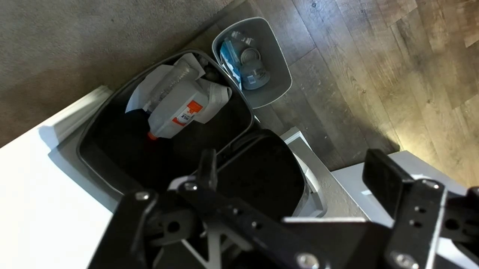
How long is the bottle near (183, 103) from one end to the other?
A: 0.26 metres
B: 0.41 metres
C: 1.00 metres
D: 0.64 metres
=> A
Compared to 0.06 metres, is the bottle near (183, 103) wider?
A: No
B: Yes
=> B
